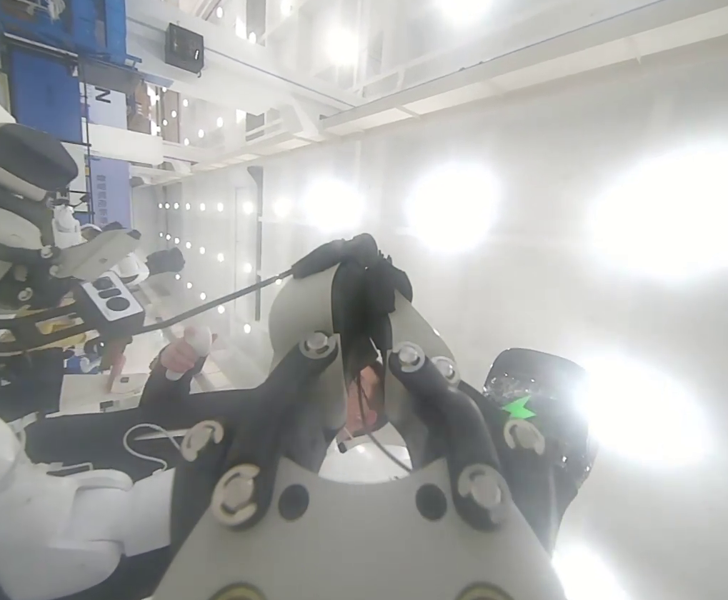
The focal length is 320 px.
Can you tell how far pixel (493, 76) is from the camera?
2.00m

Distance of pixel (479, 29) from the lens?
2.40m

From the camera, how far is pixel (321, 88)?
3.32m

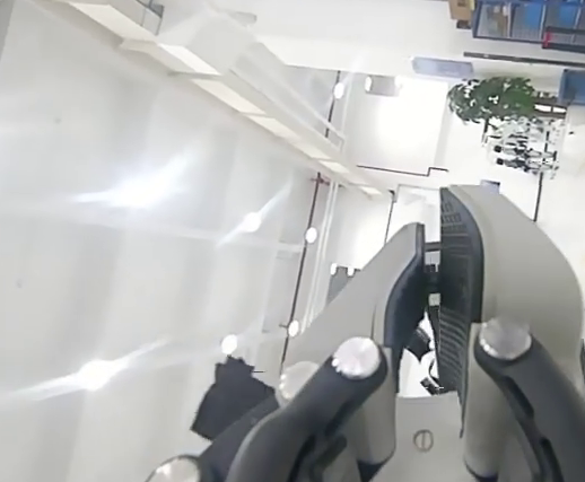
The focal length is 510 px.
Can you tell how far pixel (457, 22) is from the camera?
4.63m

Distance of pixel (235, 338) from the lens?
6.98m

From the camera, how far is pixel (7, 338)?
4.97m

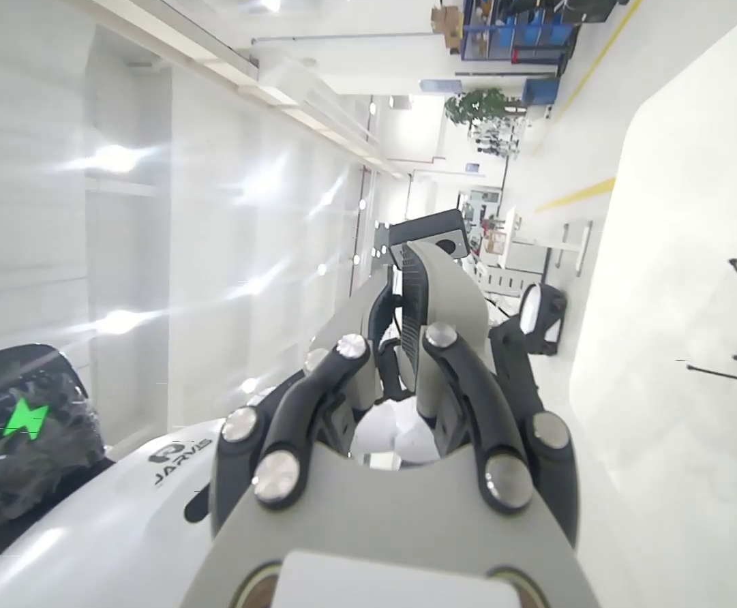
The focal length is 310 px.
Can you tell how far the table at (669, 234) is from the camera?
0.35m

Distance of pixel (462, 116) from the lens?
4.98m

From the camera, how far is pixel (685, 36)?
1.33m

